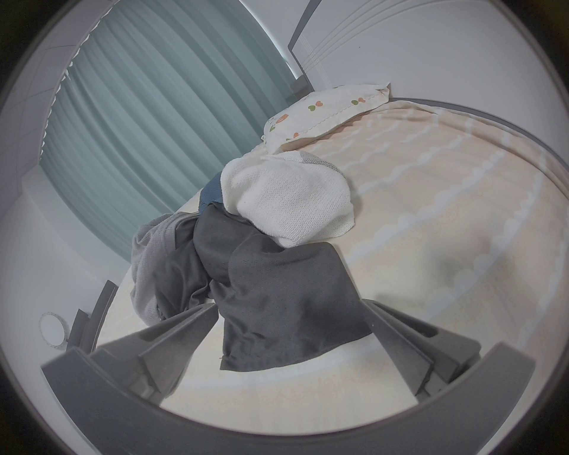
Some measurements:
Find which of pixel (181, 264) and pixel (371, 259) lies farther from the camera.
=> Pixel (181, 264).
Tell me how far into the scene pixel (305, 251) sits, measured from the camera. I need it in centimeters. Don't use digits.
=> Fifteen centimetres.
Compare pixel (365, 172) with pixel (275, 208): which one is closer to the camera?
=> Pixel (275, 208).
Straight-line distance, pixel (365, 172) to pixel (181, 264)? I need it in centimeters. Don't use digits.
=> Thirty-one centimetres.
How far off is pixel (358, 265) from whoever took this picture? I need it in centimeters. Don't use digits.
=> Thirteen centimetres.
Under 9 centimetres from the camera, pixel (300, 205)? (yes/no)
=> No.
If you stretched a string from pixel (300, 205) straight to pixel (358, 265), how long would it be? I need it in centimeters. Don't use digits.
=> Eight centimetres.
